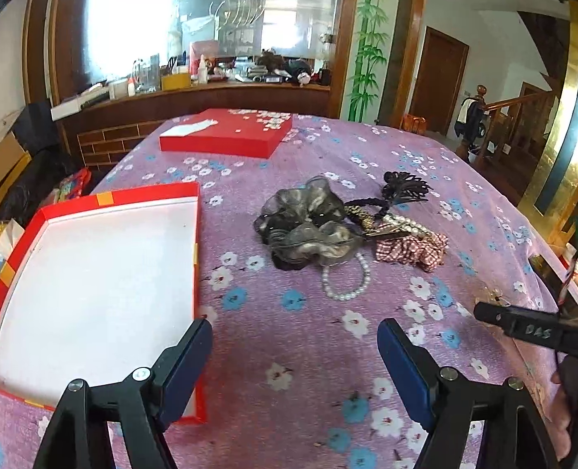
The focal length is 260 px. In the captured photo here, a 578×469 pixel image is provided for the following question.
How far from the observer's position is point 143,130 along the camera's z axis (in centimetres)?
79.0

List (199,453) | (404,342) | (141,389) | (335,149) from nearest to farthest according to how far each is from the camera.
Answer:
(141,389) → (404,342) → (199,453) → (335,149)

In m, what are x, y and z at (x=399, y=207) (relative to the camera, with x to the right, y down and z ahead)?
(0.166, -0.044, 0.357)

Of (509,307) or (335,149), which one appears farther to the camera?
(335,149)

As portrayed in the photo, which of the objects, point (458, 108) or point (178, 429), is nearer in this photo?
point (178, 429)

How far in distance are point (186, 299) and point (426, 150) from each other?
2.305 feet

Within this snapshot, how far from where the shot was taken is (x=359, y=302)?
0.219 meters

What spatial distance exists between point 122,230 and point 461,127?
3.171m

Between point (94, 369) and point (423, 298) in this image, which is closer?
point (94, 369)

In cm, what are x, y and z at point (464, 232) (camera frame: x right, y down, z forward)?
(27.1, -0.9, 32.7)

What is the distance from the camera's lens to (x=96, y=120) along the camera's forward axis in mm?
743

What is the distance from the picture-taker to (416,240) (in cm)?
25.5

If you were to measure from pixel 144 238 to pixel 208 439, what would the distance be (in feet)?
0.694

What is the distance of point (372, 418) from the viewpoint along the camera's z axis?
5.39 inches

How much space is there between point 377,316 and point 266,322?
9.8 centimetres

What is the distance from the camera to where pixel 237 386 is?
152 mm

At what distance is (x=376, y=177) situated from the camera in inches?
16.87

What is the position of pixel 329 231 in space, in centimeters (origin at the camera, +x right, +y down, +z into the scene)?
(3.5, -0.3, 21.8)

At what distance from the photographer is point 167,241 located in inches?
9.85

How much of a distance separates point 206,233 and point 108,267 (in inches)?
4.64

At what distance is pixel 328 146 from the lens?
0.524m

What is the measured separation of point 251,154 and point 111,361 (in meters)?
0.392

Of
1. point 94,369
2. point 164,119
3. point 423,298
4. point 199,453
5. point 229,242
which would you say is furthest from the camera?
point 164,119
